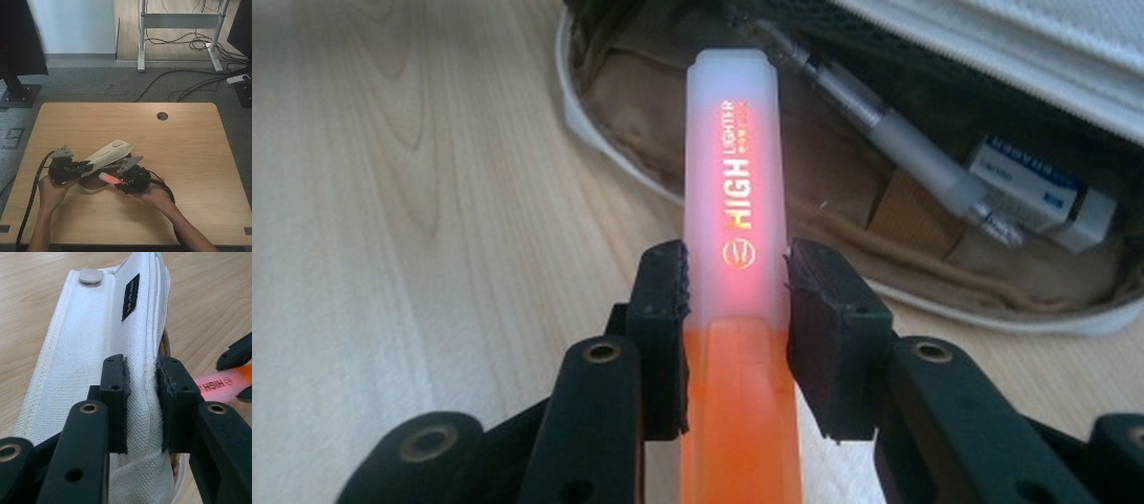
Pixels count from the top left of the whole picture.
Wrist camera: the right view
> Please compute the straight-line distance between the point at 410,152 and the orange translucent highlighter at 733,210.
147 millimetres
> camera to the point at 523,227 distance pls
161 millimetres
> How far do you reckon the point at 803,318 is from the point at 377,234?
156 millimetres
